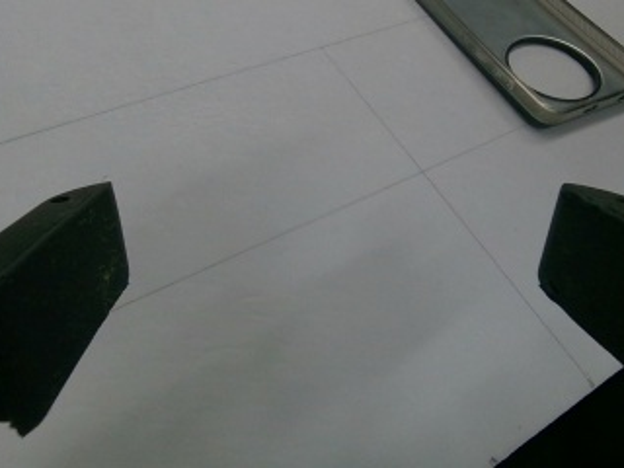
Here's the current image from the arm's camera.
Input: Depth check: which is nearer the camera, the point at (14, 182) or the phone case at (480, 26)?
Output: point at (14, 182)
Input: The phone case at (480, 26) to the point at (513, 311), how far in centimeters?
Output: 17.9
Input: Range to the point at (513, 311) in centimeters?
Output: 16.8
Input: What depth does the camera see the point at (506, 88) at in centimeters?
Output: 22.5
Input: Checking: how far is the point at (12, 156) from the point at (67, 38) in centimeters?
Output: 7.7
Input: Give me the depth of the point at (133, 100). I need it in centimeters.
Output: 19.8
